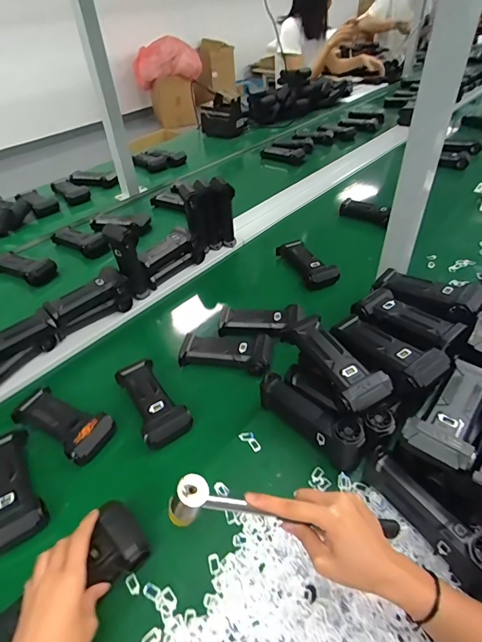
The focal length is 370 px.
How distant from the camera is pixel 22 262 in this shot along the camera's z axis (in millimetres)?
884

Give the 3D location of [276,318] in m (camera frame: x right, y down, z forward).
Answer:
(0.065, -0.005, 0.690)

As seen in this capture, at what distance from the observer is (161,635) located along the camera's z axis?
0.375 metres

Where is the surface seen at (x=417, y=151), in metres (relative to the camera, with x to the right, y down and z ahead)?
(0.258, -0.248, 0.548)

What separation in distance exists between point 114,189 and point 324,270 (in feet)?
2.742

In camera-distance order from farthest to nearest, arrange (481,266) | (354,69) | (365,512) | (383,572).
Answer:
(354,69) > (481,266) > (365,512) > (383,572)

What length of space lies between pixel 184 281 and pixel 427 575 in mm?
676

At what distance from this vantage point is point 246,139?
5.665 feet

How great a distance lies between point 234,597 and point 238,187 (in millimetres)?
1631

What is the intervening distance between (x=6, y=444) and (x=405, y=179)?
0.710 metres

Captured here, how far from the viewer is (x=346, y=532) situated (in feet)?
1.099

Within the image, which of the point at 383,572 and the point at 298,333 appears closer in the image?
the point at 383,572

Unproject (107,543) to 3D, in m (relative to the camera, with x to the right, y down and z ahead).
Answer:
(-0.144, 0.240, 0.405)

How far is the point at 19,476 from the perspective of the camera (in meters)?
0.502

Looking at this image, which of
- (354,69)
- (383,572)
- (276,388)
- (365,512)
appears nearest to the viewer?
(383,572)

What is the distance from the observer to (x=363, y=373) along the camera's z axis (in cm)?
48.5

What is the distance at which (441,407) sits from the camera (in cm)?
43.3

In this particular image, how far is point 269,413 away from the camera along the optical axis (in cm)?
55.7

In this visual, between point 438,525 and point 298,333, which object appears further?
point 298,333

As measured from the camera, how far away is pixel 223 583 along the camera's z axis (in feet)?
1.331

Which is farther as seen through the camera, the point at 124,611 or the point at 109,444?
the point at 109,444

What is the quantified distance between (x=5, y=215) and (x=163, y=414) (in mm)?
834

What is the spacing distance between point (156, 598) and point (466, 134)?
2.057 meters
